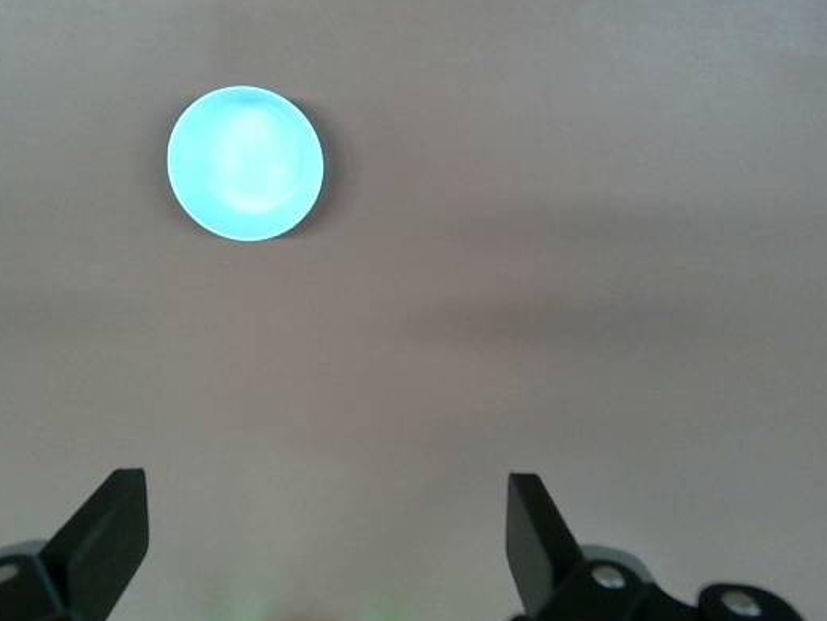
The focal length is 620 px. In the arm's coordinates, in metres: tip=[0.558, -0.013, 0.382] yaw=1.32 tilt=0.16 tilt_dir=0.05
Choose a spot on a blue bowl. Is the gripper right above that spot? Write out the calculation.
Blue bowl: pixel (244, 149)
Going straight down, the gripper lands at: (334, 215)
Error right in the image ≈ -0.074 m
Error up in the image ≈ 0.059 m
Image right, in the arm's axes = (cos(yaw), sin(yaw)) = (cos(1.32), sin(1.32)) = (0.248, 0.969)
Image up, in the arm's axes = (-sin(yaw), cos(yaw)) = (-0.969, 0.248)
Move = error right × image right + error up × image up = -0.074 × (0.248, 0.969) + 0.059 × (-0.969, 0.248) = (-0.076, -0.057) m
Goal = tip + move = (0.558, -0.013) + (-0.076, -0.057) = (0.482, -0.070) m
Distance to move = √((-0.076)² + (-0.057)²) = 0.095 m
Lined up (within 0.02 m)? 0.095 ≥ 0.02, so no
